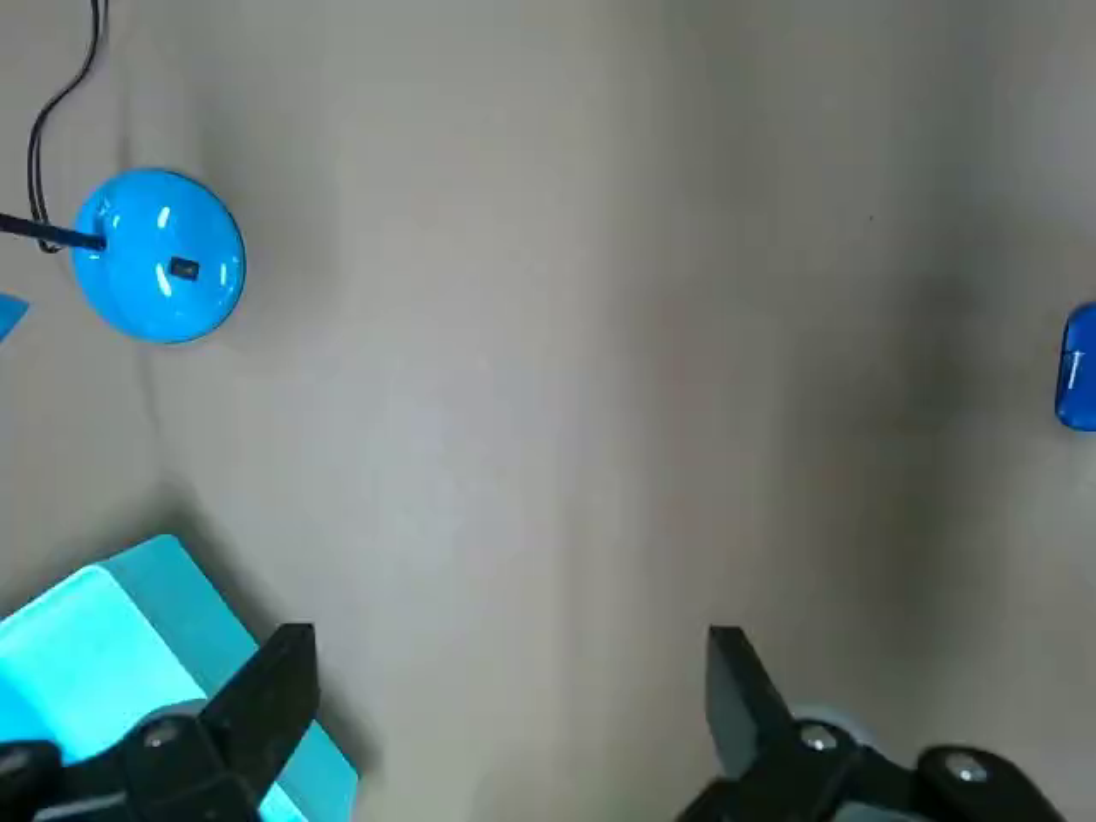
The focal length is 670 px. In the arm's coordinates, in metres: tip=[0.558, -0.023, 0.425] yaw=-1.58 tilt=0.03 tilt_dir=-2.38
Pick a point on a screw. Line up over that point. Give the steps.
Screw: at (961, 762)
Spot straight below the gripper: (539, 405)
Error right in the image ≈ 0.065 m
Error up in the image ≈ 0.013 m, after correcting for the viewing angle (in raw pixels, the point is below the landing spot)
Image right, in the arm's axes = (cos(yaw), sin(yaw)) = (cos(-1.58), sin(-1.58)) = (-0.009, -1.000)
Image up, in the arm's axes = (-sin(yaw), cos(yaw)) = (1.000, -0.009)
Move = error right × image right + error up × image up = 0.065 × (-0.009, -1.000) + 0.013 × (1.000, -0.009) = (0.012, -0.065) m
Target = tip + move = (0.558, -0.023) + (0.012, -0.065) = (0.570, -0.088) m
Distance to move = √(0.012² + (-0.065)²) = 0.066 m
Lined up to begin with (within 0.02 m)? 0.066 ≥ 0.02, so no
